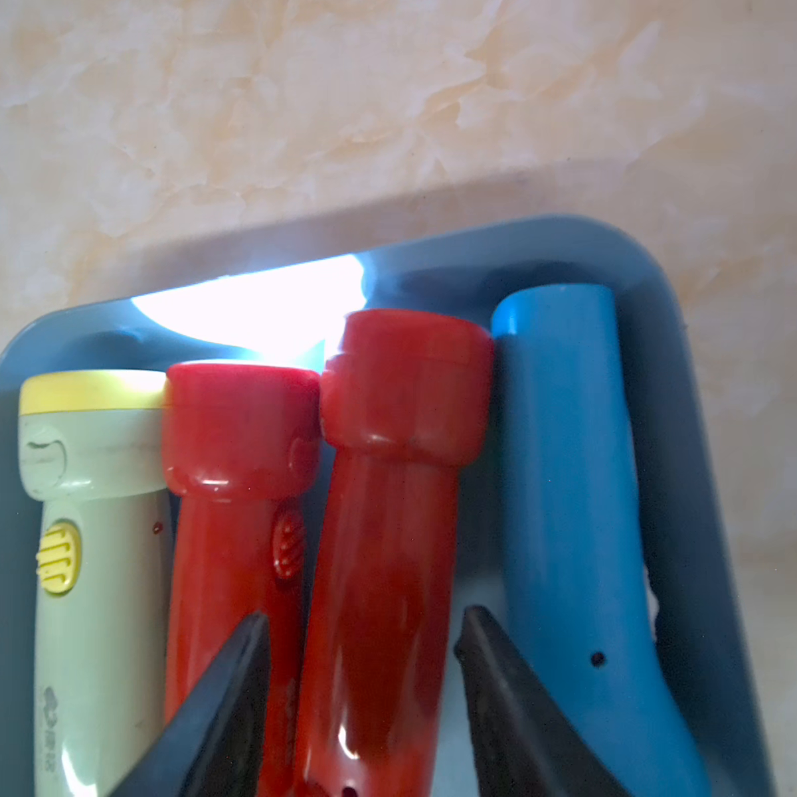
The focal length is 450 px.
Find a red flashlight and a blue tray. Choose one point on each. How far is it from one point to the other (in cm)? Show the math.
Red flashlight: pixel (242, 413), depth ≈ 11.5 cm
Blue tray: pixel (454, 272), depth ≈ 12.2 cm
Difference in the image plane ≈ 6.6 cm
Depth difference = 12.2 - 11.5 = 0.7 cm
Total distance = √(difference in the image plane² + depth difference²) = √(6.6² + 0.7²) = 6.6 cm
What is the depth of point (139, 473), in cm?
12.6
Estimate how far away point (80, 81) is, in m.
0.198
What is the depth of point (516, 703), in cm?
6.8
